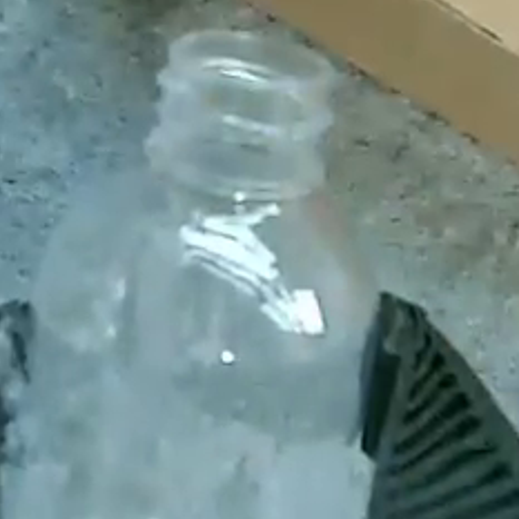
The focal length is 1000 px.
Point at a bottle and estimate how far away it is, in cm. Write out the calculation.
Location: (208, 297)
Edges: (33, 351), (360, 364)
Apparent size = √((360 − 33)² + (364 − 351)²) = 327 px
True size ≈ 4.1 cm
Depth = focal length × true size ÷ apparent size = 1000 × 4.1 ÷ 327 = 12.5 cm
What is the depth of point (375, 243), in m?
0.19
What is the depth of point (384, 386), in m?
0.12
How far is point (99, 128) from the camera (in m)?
0.19
